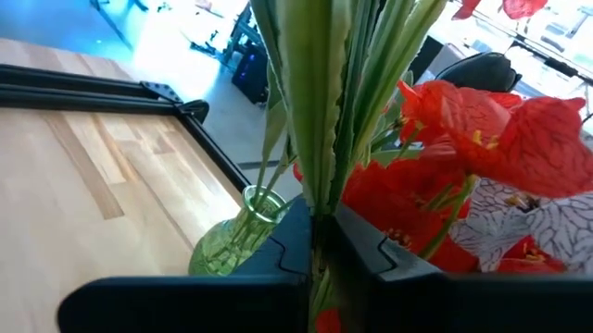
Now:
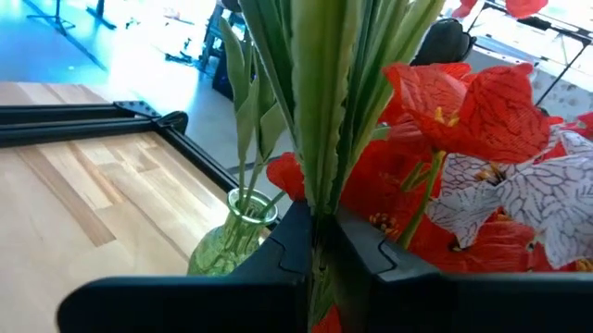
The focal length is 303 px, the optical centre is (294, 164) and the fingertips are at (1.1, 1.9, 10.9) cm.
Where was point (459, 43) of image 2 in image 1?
[506, 77]
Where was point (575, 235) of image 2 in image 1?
out of view
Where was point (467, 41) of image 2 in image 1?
[513, 76]
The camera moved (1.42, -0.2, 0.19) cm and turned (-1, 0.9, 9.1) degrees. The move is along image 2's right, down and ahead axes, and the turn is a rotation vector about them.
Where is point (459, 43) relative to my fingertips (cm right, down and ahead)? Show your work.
Same point in image 1: (506, 77)
Lens distortion: small
Corrected for the turn = (506, 77) rotated by (1, -0.9, -9.1) degrees = (484, 40)
Shift in x = 484 − 459 = 25 px
Pixels from centre = 484 − 294 = 190 px
Depth = (focal length × move right − pixels from centre × move ahead) ÷ shift = (303 × 1.42 − 190 × 0.19) ÷ 25 = (430.26 − 36.1) ÷ 25 = 394.16 ÷ 25 = 15.8 cm
Right of the camera = (x − centre x) × depth ÷ focal length = (459 − 294) × 15.8 ÷ 303 = 8.6 cm
Down from the camera = (y − centre y) × depth ÷ focal length = (43 − 164) × 15.8 ÷ 303 = -6.3 cm
Offset = (right, down, depth) − fingertips = (8.6, -6.3, 15.8) − (1.1, 1.9, 10.9) = (7.5, -8.2, 4.9) cm
Is that point where the fingertips would close? no
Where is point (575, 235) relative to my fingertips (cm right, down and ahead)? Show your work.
Same point in image 1: out of view, so can't triangulate
Depth by eye ≈ 9.7 cm
Right of the camera = (x − centre x) × depth ÷ focal length = (575 − 294) × 9.7 ÷ 303 = 9.0 cm
Down from the camera = (y − centre y) × depth ÷ focal length = (235 − 164) × 9.7 ÷ 303 = 2.3 cm
Offset = (right, down, depth) − fingertips = (9.0, 2.3, 9.7) − (1.1, 1.9, 10.9) = (7.9, 0.4, -1.2) cm
Is that point where the fingertips would close? no
